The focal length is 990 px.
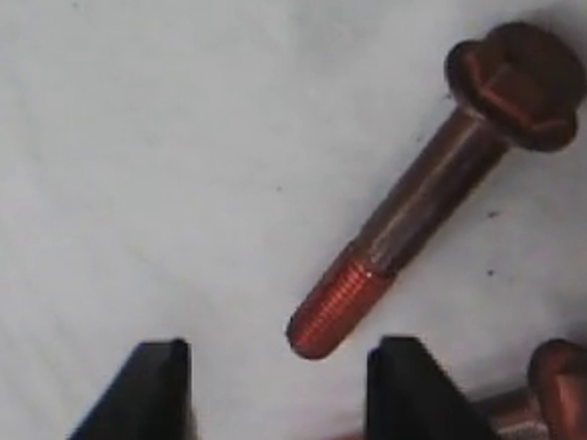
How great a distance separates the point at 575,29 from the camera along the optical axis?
0.446 feet

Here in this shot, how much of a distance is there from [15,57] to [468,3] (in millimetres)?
86

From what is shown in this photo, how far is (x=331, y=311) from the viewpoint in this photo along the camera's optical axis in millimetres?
166

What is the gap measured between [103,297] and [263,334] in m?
0.035

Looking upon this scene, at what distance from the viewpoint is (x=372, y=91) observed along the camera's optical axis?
153 mm

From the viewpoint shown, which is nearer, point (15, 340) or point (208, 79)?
point (208, 79)

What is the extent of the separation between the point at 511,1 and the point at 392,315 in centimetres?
5.9

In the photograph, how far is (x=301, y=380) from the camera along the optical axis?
18.7 centimetres

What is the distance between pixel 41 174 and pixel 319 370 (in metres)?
0.065

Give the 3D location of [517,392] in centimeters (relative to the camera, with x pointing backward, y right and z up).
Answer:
(-16.0, 3.5, -2.6)

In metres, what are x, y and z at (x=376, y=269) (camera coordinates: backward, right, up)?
(-0.157, 0.013, -0.008)

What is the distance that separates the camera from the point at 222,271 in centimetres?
18.3

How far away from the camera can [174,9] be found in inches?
6.35

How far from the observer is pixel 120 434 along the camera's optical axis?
0.088m

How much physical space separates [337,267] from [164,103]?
41 mm

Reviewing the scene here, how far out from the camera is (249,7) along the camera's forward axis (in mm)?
155

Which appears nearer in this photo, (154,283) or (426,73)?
(426,73)

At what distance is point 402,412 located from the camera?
0.312 feet

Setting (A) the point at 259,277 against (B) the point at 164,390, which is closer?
(B) the point at 164,390

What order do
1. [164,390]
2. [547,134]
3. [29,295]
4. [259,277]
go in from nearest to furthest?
[164,390]
[547,134]
[259,277]
[29,295]

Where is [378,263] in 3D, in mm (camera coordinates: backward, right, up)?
(-156, 13, -7)

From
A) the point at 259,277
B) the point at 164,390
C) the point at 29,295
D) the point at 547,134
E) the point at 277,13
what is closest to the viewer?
the point at 164,390
